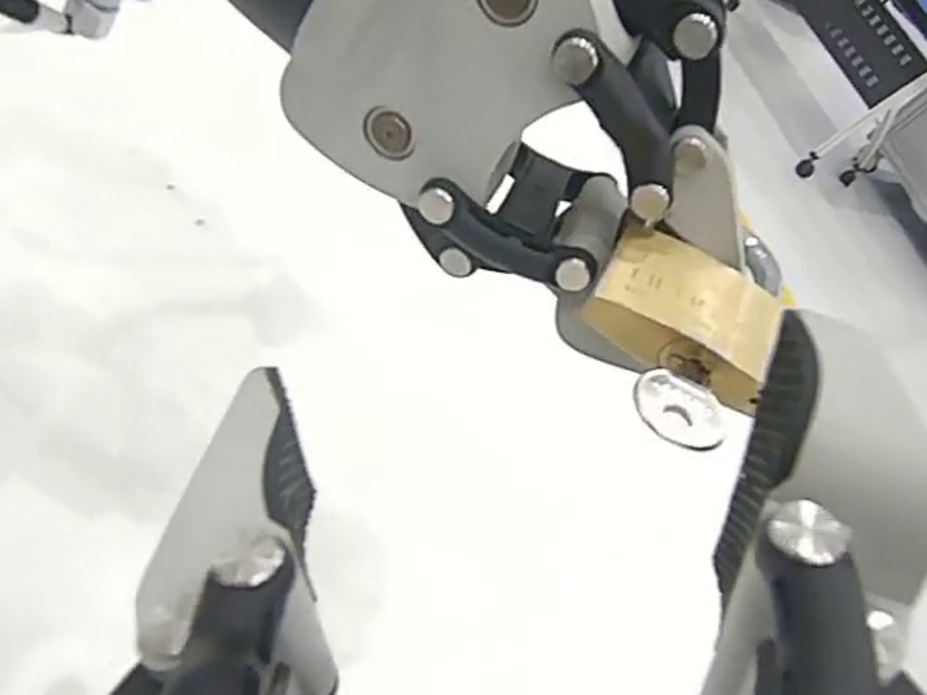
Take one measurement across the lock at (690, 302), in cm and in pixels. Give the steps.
Actual size: about 2.7 cm
Opposite edges: (663, 365), (711, 258)
Size in the image = sqrt((711 - 663)^2 + (365 - 258)^2) = 117 px
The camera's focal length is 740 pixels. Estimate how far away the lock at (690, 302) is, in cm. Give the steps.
Distance from the camera = focal length * actual size / size in the image = 740 * 2.7 / 117 = 17.1 cm
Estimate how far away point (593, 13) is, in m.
0.140
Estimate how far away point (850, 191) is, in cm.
299.9
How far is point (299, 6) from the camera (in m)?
0.148
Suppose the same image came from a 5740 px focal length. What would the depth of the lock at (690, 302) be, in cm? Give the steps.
Distance from the camera = focal length * actual size / size in the image = 5740 * 2.7 / 117 = 132.5 cm
